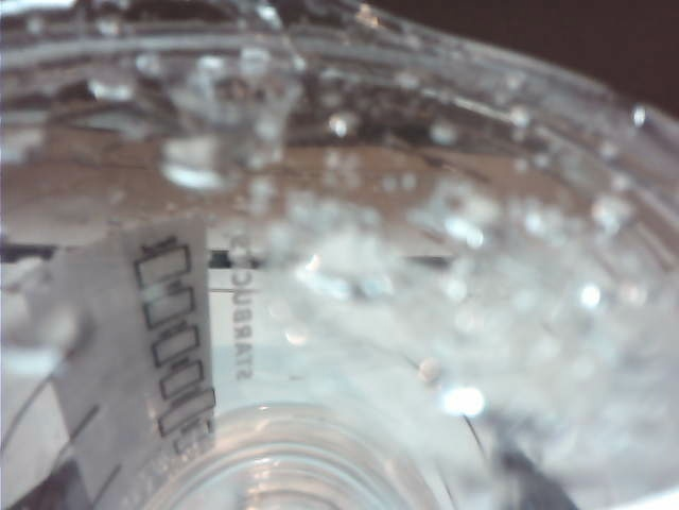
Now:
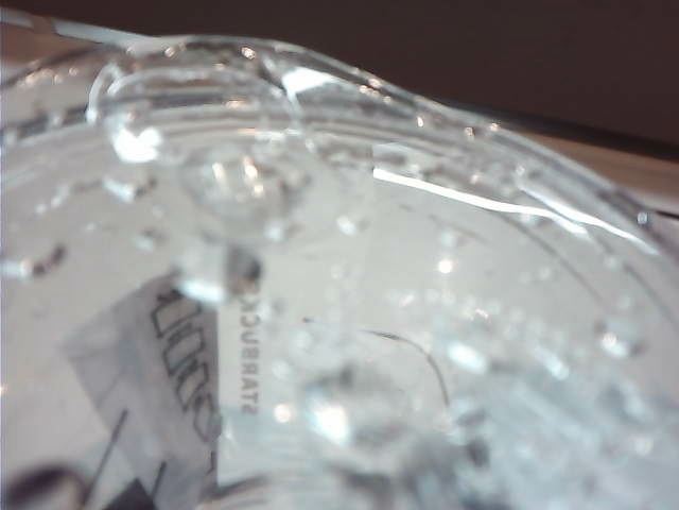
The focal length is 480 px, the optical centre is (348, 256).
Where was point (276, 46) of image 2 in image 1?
out of view
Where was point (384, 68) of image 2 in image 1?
out of view
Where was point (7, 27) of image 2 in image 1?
out of view
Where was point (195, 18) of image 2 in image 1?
out of view
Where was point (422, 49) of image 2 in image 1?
out of view
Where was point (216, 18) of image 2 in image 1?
out of view
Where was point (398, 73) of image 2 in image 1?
out of view
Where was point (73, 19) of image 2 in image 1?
out of view
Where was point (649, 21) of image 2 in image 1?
out of view
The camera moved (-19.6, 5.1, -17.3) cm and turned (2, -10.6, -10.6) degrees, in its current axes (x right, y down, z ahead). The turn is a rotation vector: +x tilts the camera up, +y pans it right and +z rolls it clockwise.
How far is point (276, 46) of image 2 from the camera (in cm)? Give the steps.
Match in image 1: out of view, so can't triangulate
Depth by eye ≈ 49.5 cm
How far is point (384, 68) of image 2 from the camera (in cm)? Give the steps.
Match in image 1: out of view, so can't triangulate
Depth by eye ≈ 49.5 cm
